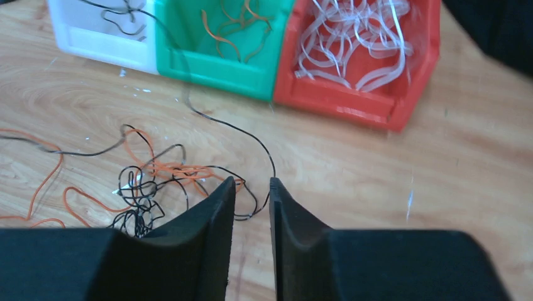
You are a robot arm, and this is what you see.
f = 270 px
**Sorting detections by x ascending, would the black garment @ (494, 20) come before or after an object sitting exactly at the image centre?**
after

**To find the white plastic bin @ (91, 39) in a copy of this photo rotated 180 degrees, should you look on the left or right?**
right

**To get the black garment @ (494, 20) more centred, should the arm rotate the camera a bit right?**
yes

